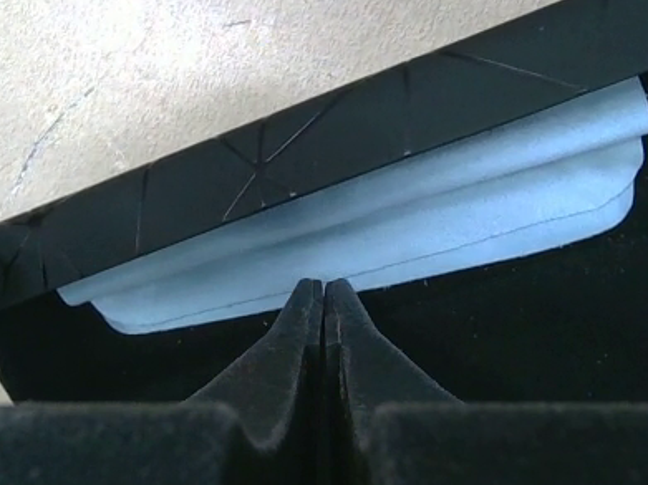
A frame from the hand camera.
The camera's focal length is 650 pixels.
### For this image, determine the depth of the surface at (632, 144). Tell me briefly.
Roughly 134 millimeters.

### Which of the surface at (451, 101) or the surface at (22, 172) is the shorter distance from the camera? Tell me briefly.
The surface at (451, 101), it seems.

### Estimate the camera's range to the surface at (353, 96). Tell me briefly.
It's 124 millimeters away.

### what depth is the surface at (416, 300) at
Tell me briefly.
Its depth is about 154 millimeters.

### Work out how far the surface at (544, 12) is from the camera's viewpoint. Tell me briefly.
About 118 millimeters.

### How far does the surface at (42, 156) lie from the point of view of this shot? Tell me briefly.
Roughly 167 millimeters from the viewpoint.

